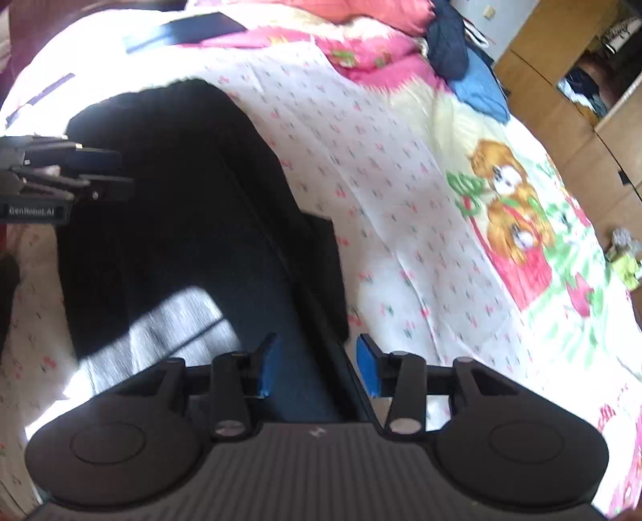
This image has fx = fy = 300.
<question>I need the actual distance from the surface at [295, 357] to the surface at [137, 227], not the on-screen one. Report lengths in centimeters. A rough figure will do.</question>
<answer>17 cm</answer>
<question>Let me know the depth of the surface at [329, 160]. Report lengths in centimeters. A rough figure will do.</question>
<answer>35 cm</answer>
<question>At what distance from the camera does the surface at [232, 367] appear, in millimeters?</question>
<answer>87 mm</answer>
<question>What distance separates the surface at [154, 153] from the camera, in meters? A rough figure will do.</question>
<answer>0.25 m</answer>
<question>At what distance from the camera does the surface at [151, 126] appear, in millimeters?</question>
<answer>267 mm</answer>
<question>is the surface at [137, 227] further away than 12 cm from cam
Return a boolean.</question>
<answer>True</answer>
